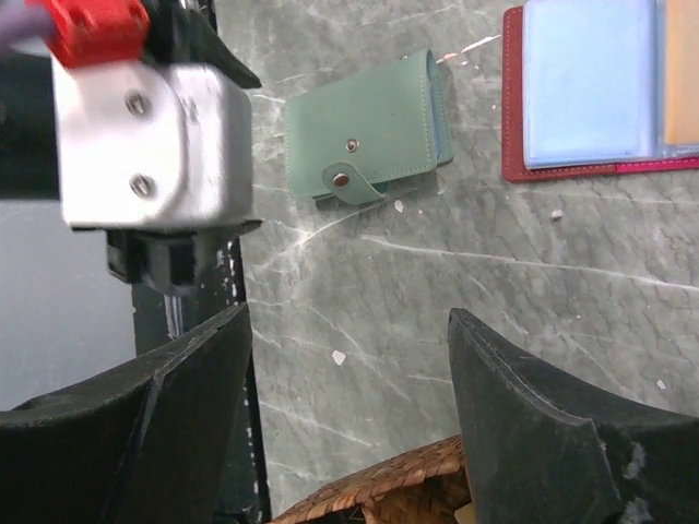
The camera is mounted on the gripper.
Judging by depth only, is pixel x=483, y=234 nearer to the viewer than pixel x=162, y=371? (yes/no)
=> no
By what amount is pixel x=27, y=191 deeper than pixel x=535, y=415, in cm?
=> 11.0 centimeters
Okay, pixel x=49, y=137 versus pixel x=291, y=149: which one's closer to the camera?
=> pixel x=49, y=137
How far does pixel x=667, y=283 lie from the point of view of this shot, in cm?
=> 22.6 centimeters
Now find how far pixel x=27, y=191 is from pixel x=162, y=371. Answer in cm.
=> 13.2 centimeters
